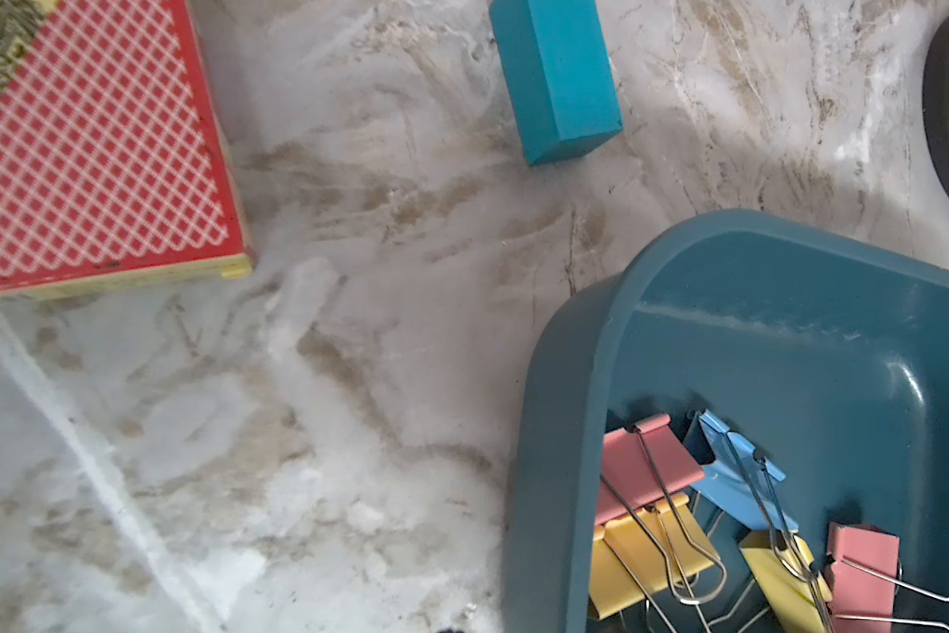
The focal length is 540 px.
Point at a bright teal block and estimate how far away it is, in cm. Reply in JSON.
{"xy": [551, 45], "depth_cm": 16.2}
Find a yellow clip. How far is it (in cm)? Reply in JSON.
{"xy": [615, 593], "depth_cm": 17.3}
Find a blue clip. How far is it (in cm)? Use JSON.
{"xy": [731, 473], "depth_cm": 19.4}
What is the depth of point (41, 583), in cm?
13.0
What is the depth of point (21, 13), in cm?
11.3
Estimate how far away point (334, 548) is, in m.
0.158
